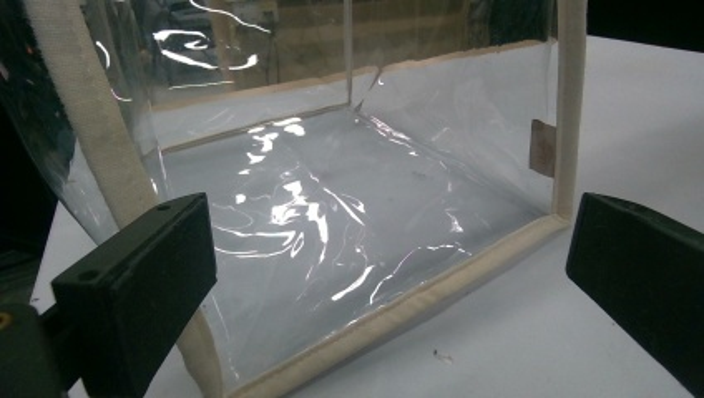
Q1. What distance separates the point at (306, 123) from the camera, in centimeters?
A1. 34.7

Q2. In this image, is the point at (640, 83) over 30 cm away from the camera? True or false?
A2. True

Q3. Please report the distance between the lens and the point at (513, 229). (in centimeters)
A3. 21.4

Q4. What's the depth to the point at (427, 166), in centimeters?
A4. 27.6

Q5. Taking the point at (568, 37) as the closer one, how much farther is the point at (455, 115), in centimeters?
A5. 18.9

